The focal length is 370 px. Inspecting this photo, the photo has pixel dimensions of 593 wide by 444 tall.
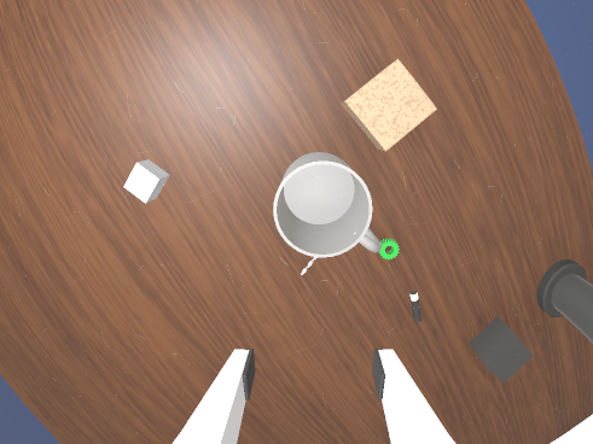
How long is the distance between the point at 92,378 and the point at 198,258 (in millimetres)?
316

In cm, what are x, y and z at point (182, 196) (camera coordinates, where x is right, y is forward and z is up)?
(-13.9, 43.8, 3.1)

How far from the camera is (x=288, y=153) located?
42.2 centimetres

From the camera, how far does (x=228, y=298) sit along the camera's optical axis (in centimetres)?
47.2

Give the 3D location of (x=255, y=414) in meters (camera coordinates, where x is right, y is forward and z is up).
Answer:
(-0.067, 0.525, -0.301)

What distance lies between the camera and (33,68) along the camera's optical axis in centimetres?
39.6

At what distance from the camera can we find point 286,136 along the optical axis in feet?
1.368

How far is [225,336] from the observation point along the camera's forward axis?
19.17 inches

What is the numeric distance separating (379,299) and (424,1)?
0.381 metres

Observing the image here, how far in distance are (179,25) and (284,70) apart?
14.2 cm

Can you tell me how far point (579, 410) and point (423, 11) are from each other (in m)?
0.790

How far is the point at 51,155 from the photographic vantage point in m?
0.428

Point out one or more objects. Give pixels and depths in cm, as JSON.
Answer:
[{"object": "cube", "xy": [146, 180], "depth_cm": 39.9}, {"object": "box", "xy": [389, 106], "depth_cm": 35.8}, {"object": "gear", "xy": [391, 251], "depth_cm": 44.3}, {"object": "battery", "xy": [416, 307], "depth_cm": 45.7}, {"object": "block", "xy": [500, 349], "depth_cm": 42.3}, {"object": "mug", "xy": [324, 206], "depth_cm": 43.3}]

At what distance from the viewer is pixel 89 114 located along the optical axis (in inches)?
16.27

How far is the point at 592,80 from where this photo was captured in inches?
44.60
